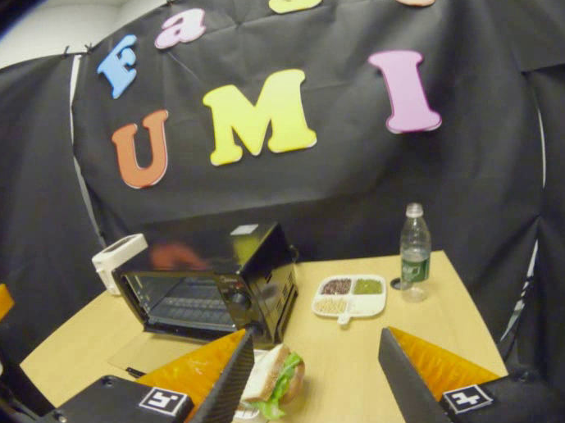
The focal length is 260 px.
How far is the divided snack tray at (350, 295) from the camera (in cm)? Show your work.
True size ≈ 17.1 cm
Opposite edges: (312, 301), (387, 297)
Apparent size = sqrt((387 - 312)^2 + (301 - 297)^2) = 75 px
Depth = focal length * true size / apparent size = 260 * 17.1 / 75 = 59.3 cm
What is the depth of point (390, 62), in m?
0.619
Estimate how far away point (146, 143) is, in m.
0.837
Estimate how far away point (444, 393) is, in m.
0.069
